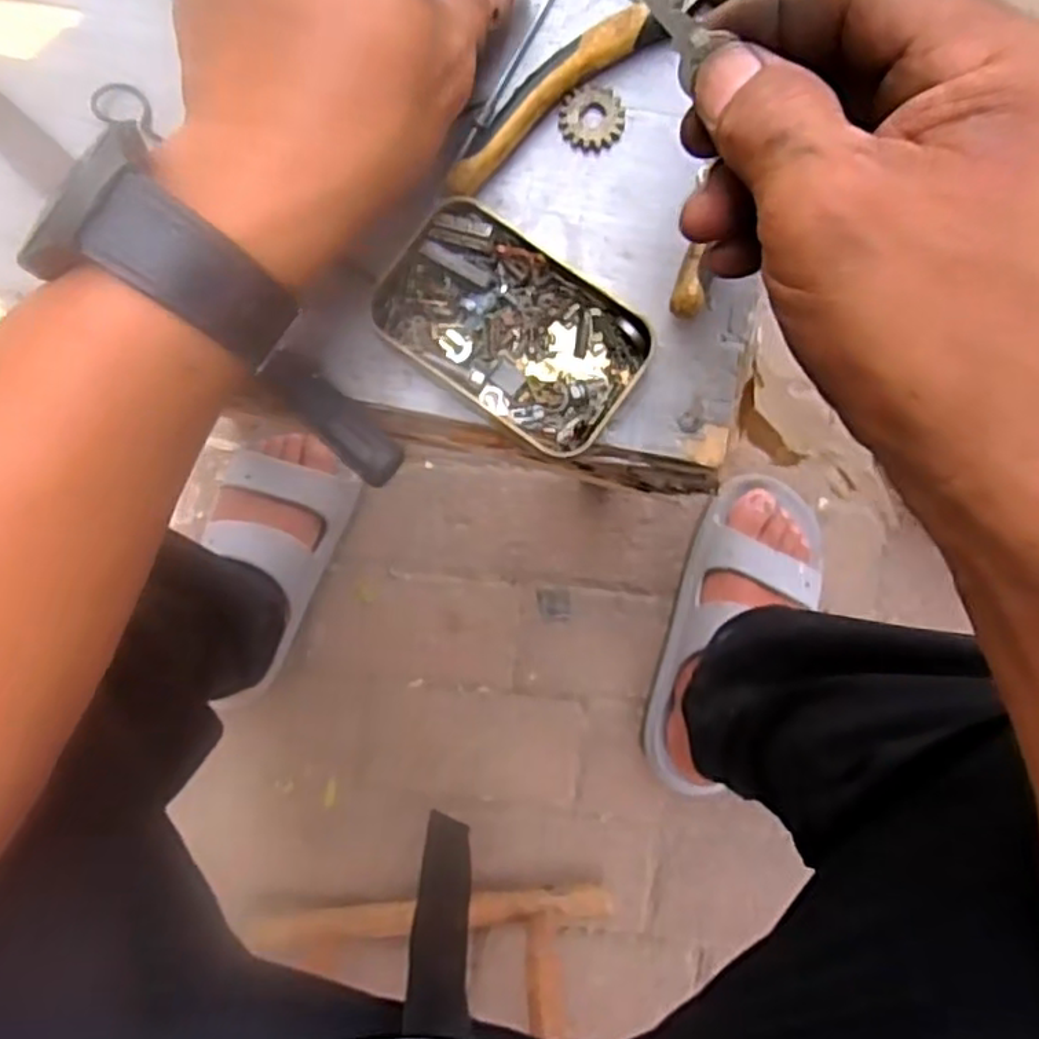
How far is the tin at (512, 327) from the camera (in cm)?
29.8
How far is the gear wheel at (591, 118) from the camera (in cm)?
30.8
